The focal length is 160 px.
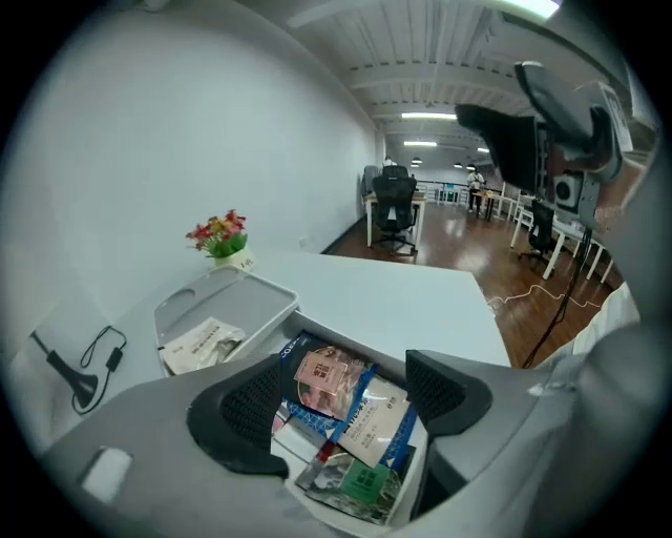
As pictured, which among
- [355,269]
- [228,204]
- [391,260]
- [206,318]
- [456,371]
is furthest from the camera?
[391,260]

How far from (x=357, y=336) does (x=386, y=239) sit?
2224mm

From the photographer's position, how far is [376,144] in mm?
3958

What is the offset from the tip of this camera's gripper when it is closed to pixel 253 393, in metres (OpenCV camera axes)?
(-0.055, 0.013, -0.044)

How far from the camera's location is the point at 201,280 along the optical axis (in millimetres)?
270

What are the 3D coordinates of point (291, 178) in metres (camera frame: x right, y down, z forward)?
(-0.468, -0.872, 1.336)

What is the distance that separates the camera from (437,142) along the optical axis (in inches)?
154.06

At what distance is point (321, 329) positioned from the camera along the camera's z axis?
0.194 meters

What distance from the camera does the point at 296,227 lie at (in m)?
1.563

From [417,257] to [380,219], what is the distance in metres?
0.722

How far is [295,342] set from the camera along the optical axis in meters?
0.198

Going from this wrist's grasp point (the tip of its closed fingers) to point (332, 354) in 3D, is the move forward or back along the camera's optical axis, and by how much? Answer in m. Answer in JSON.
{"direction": "forward", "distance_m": 0.066}

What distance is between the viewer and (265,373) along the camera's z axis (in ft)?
0.250

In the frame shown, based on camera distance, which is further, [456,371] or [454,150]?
[454,150]

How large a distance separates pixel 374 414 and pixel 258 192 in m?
1.357

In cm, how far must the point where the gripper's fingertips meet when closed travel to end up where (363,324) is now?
16.9

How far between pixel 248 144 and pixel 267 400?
1.376m

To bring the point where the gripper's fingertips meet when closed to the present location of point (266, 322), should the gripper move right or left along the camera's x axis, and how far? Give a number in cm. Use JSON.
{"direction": "left", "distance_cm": 10.1}

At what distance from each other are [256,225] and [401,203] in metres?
1.605

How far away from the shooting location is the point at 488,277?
4.965ft

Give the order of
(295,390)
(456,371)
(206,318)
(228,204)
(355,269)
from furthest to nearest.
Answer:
1. (228,204)
2. (355,269)
3. (206,318)
4. (295,390)
5. (456,371)

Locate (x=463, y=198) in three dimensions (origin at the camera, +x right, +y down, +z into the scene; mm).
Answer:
(4344, -2565, 4499)

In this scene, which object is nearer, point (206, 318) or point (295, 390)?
point (295, 390)

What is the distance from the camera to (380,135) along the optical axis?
3807 millimetres

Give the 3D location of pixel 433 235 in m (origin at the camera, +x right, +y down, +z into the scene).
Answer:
(1.688, -0.631, 2.632)

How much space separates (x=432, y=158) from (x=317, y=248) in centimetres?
537.1
